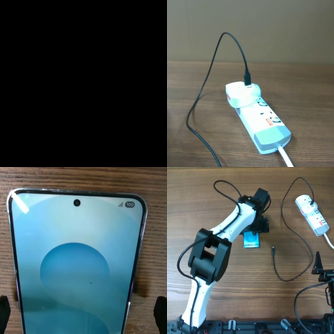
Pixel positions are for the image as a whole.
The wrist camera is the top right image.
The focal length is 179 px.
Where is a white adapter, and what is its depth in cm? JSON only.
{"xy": [241, 93], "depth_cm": 36.3}
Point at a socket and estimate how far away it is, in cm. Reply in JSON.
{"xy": [258, 117], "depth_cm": 34.4}
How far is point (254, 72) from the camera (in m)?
0.573
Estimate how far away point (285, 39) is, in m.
0.613
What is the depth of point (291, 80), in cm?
53.1
